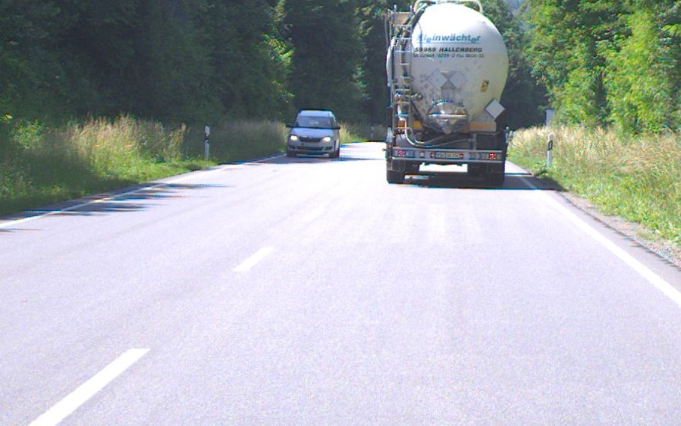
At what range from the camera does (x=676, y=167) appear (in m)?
40.2

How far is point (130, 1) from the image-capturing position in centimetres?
7945

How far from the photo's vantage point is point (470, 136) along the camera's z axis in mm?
52673

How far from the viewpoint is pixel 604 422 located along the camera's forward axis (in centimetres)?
1258

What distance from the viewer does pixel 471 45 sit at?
171 feet

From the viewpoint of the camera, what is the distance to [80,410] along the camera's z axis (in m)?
13.1

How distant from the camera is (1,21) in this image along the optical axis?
62.8 metres

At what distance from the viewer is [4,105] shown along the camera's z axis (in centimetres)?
6058

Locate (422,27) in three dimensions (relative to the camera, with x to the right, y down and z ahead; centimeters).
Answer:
(165, -371, 5247)

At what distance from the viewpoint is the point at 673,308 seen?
19641 mm
